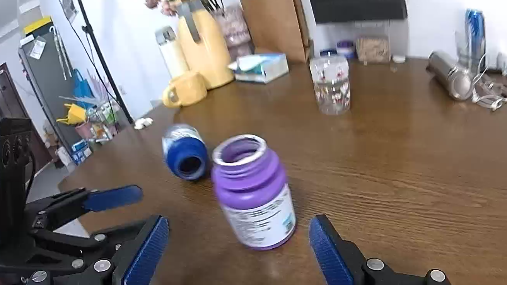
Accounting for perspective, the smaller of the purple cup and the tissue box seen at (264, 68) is the purple cup.
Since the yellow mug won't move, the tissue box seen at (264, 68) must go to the left in the image to meet it.
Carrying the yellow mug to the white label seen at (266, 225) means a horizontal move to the right in the frame.
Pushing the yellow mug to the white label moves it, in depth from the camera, closer
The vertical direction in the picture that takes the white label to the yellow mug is up.
